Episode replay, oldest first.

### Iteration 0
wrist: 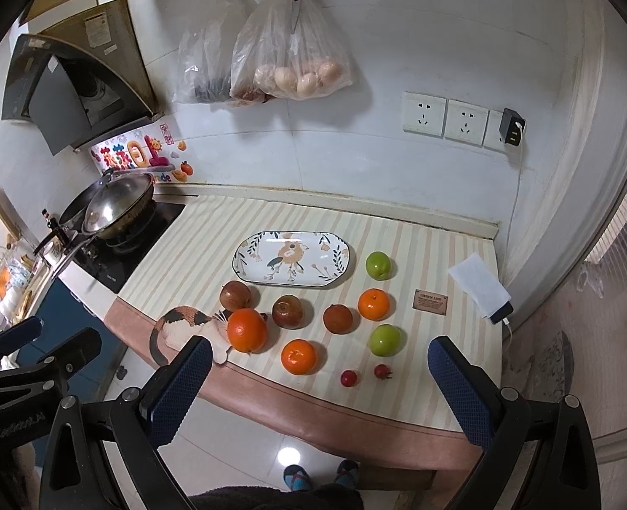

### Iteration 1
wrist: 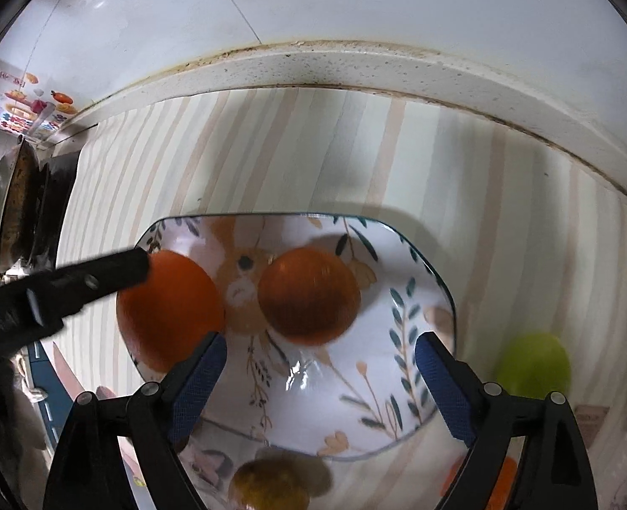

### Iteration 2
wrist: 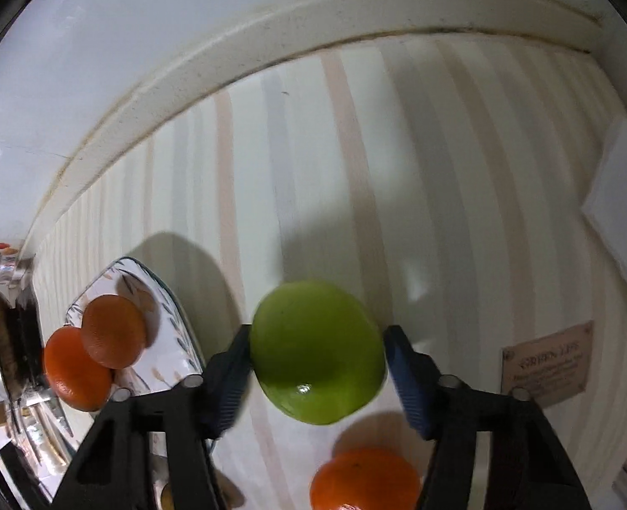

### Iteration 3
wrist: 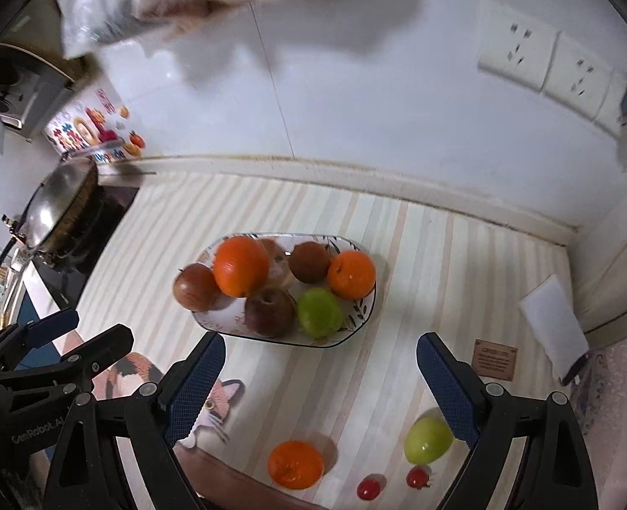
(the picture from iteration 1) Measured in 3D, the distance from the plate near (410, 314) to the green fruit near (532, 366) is 113mm.
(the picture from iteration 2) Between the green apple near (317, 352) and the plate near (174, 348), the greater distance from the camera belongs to the plate.
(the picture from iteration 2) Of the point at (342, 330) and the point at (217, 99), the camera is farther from the point at (217, 99).
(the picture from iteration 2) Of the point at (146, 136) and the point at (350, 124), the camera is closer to the point at (350, 124).
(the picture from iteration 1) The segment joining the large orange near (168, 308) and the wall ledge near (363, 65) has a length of 215mm.
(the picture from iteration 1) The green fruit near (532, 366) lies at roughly 127mm from the camera.
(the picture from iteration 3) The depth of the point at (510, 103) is 206mm.
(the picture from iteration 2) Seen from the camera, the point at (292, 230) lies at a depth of 141mm.
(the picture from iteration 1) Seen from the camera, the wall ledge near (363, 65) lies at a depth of 159mm.
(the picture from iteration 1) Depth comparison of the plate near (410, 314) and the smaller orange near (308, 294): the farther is the plate.
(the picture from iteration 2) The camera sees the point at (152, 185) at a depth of 181mm.
